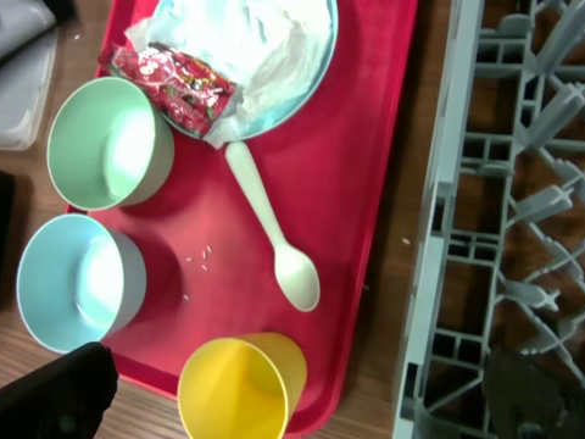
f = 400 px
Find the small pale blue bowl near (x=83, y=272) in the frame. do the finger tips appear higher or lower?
The finger tips are lower in the frame.
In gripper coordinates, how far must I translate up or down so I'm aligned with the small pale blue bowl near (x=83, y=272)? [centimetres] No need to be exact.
Move the gripper 14 cm down.
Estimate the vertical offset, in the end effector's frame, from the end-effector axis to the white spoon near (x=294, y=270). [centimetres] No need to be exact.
You'd move 10 cm down.
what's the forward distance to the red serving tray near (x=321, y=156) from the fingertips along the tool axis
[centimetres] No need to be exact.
Estimated 25 cm.
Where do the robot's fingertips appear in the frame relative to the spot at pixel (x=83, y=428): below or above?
The robot's fingertips appear above the spot at pixel (x=83, y=428) in the frame.
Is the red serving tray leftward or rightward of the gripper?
Right for the red serving tray.
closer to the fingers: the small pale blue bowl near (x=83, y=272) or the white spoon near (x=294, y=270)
The answer is the white spoon.
